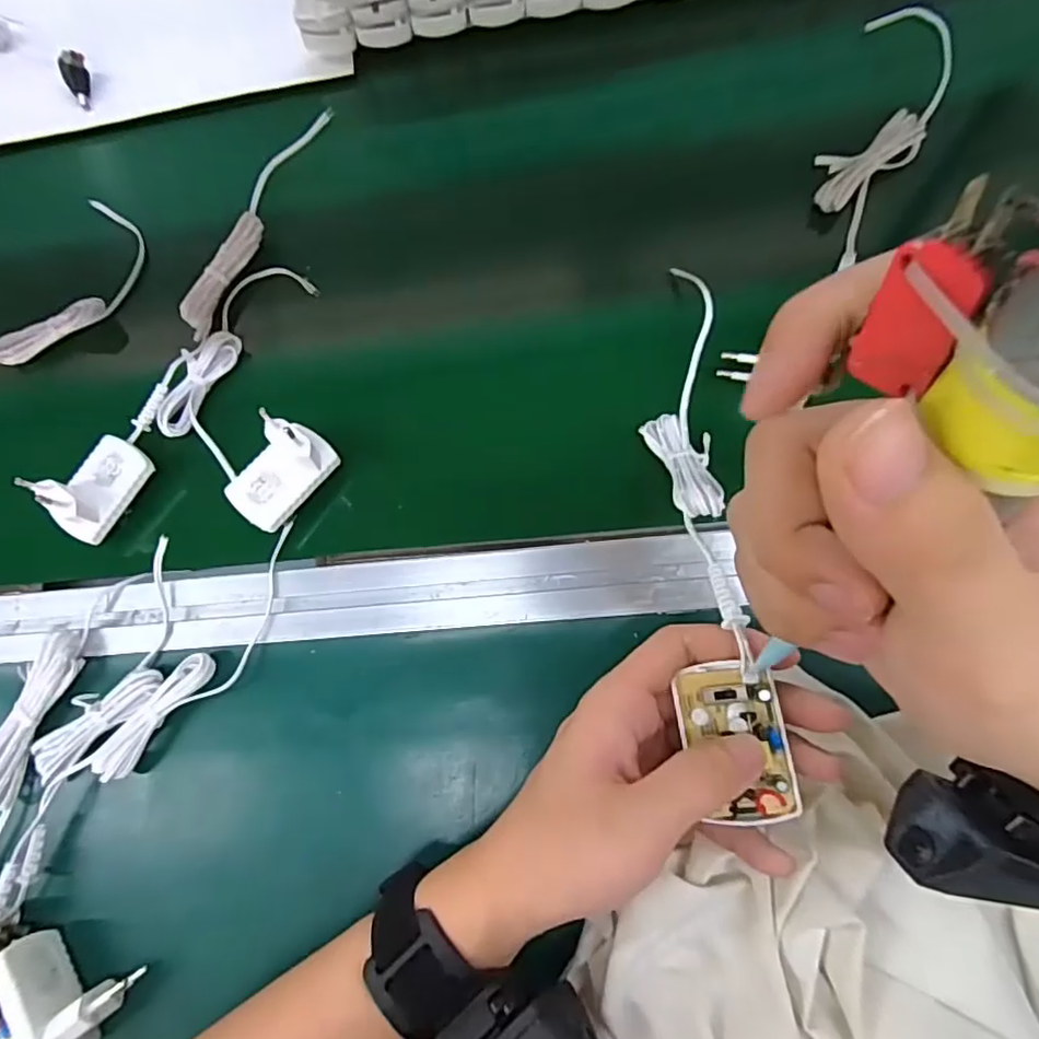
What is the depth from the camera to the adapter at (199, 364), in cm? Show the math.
Edges: (333, 115), (33, 495)
Real size parallel to the image plane ≈ 30.8 cm
Size in the image = √((333 - 33)² + (495 - 115)²) = 484 px
Focal length ≈ 640 px
Distance from the camera = focal length × real size / size in the image = 640 × 30.8 / 484 = 40.7 cm
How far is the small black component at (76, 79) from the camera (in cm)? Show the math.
Edges: (66, 49), (88, 111)
Real size parallel to the image plane ≈ 5.0 cm
Size in the image = √((88 - 66)² + (111 - 49)²) = 66 px
Distance from the camera = focal length × real size / size in the image = 640 × 5.0 / 66 = 48.5 cm
